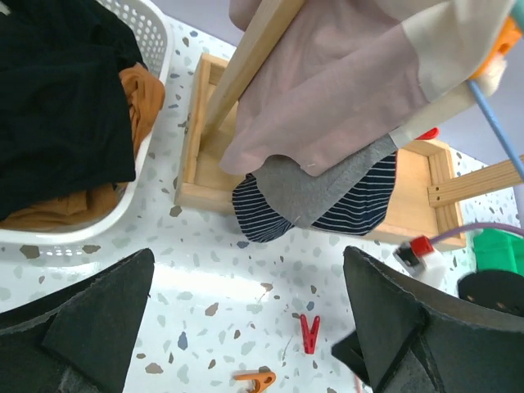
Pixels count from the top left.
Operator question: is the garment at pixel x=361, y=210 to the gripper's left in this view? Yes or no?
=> No
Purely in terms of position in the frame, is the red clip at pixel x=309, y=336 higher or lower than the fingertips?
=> Lower
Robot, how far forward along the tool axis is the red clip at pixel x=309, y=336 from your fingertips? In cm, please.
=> Roughly 8.3 centimeters
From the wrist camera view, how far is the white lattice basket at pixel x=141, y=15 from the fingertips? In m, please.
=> Roughly 0.443 meters
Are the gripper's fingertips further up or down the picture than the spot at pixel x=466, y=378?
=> Up
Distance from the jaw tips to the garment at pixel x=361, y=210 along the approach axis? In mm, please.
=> Roughly 98 millimeters
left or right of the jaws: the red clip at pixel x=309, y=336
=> Right
